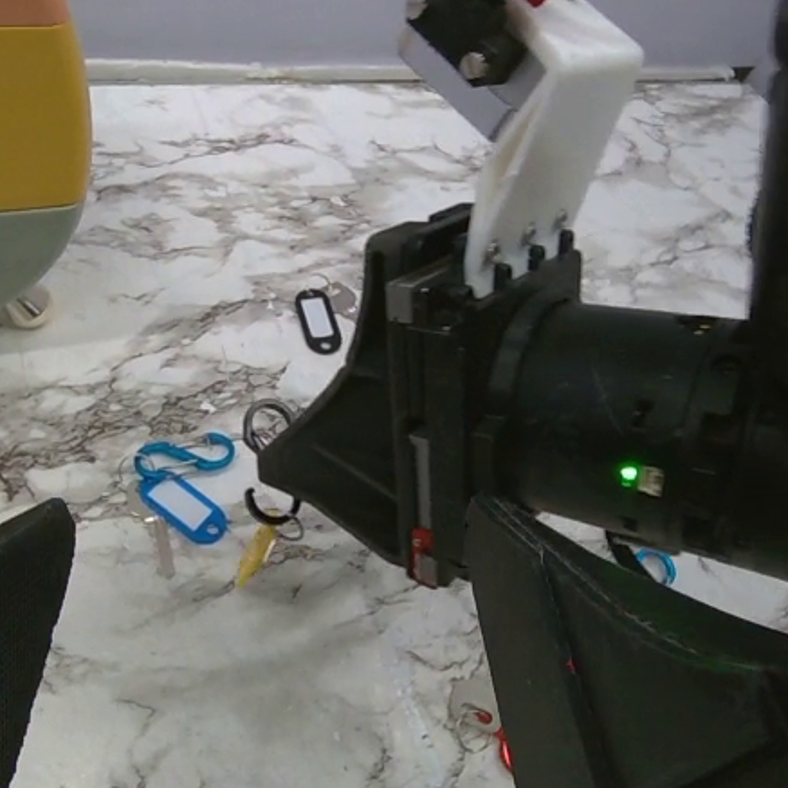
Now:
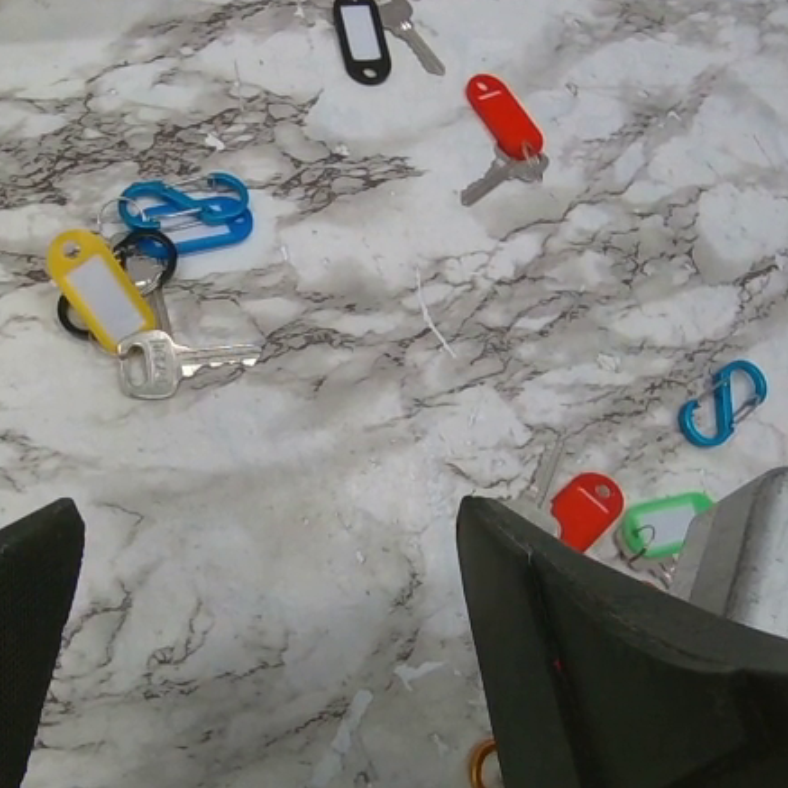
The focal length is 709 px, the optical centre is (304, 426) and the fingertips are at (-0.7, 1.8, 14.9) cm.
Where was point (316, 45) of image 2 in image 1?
[284, 329]
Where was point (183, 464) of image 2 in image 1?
[187, 664]
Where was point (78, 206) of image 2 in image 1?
[104, 462]
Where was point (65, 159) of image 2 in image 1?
[95, 428]
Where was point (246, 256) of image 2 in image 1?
[233, 493]
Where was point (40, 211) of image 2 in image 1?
[75, 468]
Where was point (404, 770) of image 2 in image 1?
out of view
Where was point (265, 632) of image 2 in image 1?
out of view
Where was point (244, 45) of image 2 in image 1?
[229, 334]
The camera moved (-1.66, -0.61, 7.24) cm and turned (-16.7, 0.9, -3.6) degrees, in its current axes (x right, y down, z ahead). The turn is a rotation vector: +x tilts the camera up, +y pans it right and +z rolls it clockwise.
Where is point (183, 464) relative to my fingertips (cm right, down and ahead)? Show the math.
In image 1: (187, 664)
Lens distortion: small
Without the rotation = (187, 664) rotated by (16.7, -0.9, 3.6) degrees = (174, 442)
Parallax in y = 442 − 464 = -22 px
Pixels from centre = 442 − 426 = 16 px
Depth = (focal length × move down − pixels from centre × move ahead) ÷ parallax = (709 × (-0.61) − 16 × 7.24) ÷ (-22) = (-432.49 − 115.84) ÷ (-22) = -548.33 ÷ (-22) = 24.9 cm
Right of the camera = (x − centre x) × depth ÷ focal length = (183 − 304) × 24.9 ÷ 709 = -4.2 cm
Down from the camera = (y − centre y) × depth ÷ focal length = (464 − 426) × 24.9 ÷ 709 = 1.3 cm
Offset = (right, down, depth) − fingertips = (-4.2, 1.3, 24.9) − (-0.7, 1.8, 14.9) = (-3.5, -0.5, 10.0) cm
Is that point where the fingertips would close? no
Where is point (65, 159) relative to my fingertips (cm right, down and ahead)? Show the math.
In image 1: (95, 428)
Lens distortion: small
Without the rotation = (95, 428) rotated by (16.7, -0.9, 3.6) degrees = (80, 201)
Parallax in y = 201 − 159 = 42 px
Pixels from centre = 201 − 426 = -225 px
Depth = (focal length × move down − pixels from centre × move ahead) ÷ parallax = (709 × (-0.61) − (-225) × 7.24) ÷ 42 = (-432.49 − (-1629)) ÷ 42 = 1196.51 ÷ 42 = 28.5 cm
Right of the camera = (x − centre x) × depth ÷ focal length = (65 − 304) × 28.5 ÷ 709 = -9.6 cm
Down from the camera = (y − centre y) × depth ÷ focal length = (159 − 426) × 28.5 ÷ 709 = -10.7 cm
Offset = (right, down, depth) − fingertips = (-9.6, -10.7, 28.5) − (-0.7, 1.8, 14.9) = (-8.9, -12.5, 13.6) cm
Is that point where the fingertips would close? no
